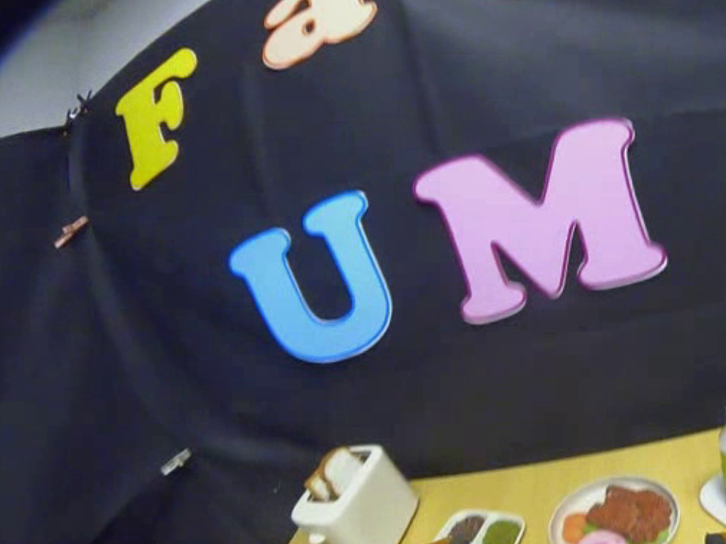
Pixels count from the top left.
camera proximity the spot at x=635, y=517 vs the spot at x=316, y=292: spot at x=635, y=517
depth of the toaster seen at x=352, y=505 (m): 0.719
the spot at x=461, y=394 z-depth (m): 0.877
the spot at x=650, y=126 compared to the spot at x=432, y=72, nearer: spot at x=650, y=126
